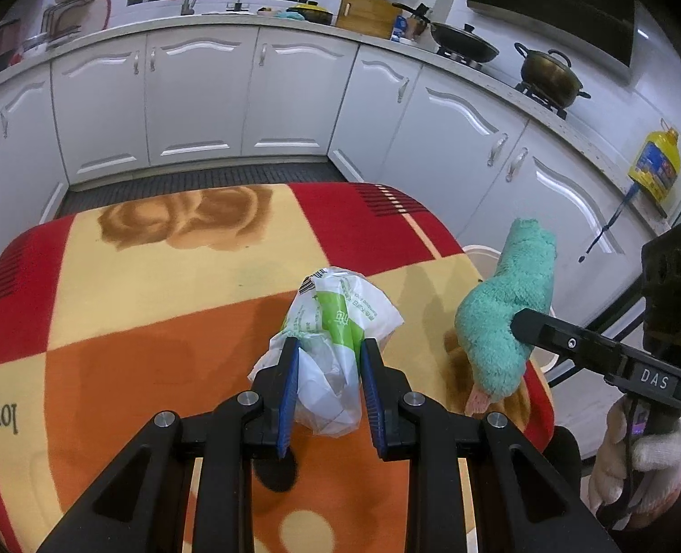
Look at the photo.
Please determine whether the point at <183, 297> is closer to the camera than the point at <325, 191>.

yes

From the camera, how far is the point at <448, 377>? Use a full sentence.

From the viewpoint of this photo, the point at <448, 377> is 20 centimeters away.

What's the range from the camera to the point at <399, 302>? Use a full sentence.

The distance between the lens and the point at <399, 302> is 24 centimeters.

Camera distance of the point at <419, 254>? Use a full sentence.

The point at <419, 254> has a depth from the camera of 29 centimeters.

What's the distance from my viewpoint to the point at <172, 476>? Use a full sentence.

The point at <172, 476> lies at roughly 5 centimeters from the camera.

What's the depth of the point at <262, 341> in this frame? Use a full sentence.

The distance from the camera to the point at <262, 341> is 18 centimeters.

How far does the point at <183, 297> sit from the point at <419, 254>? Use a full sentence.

The real-world distance between the point at <419, 254> and the point at <183, 297> is approximately 23 centimeters.

